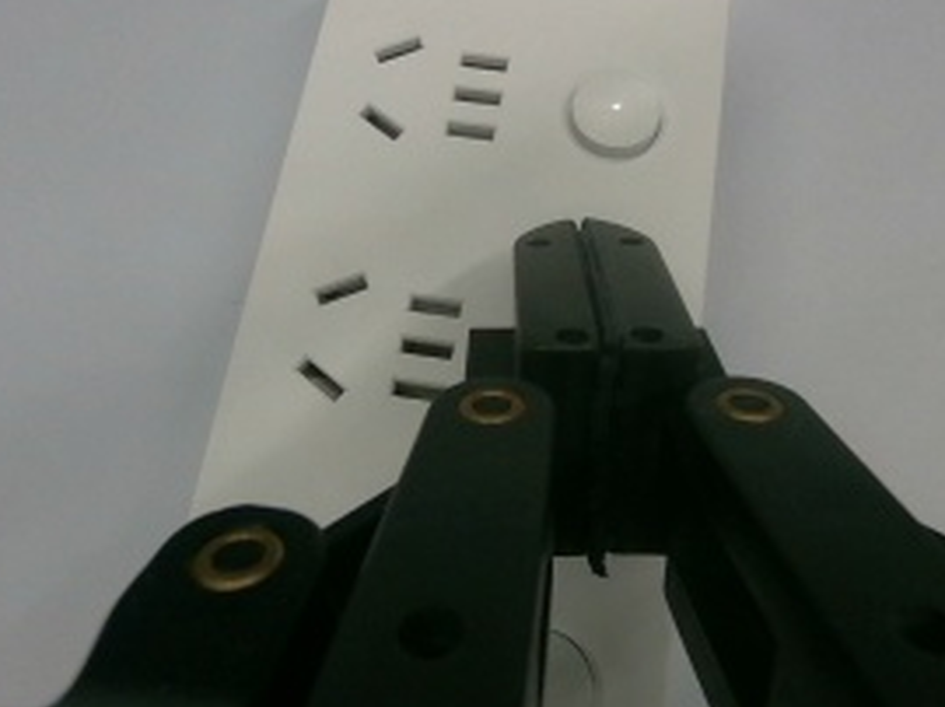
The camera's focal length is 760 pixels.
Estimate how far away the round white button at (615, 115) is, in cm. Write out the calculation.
Physical span ≈ 1.5 cm
Edges: (572, 115), (663, 115)
Apparent span = 663 - 572 = 91 px
Depth = focal length × physical span / apparent span = 760 × 1.5 / 91 = 12.5 cm
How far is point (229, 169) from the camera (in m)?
0.157
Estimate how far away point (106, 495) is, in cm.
13.7
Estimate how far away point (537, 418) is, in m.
0.075
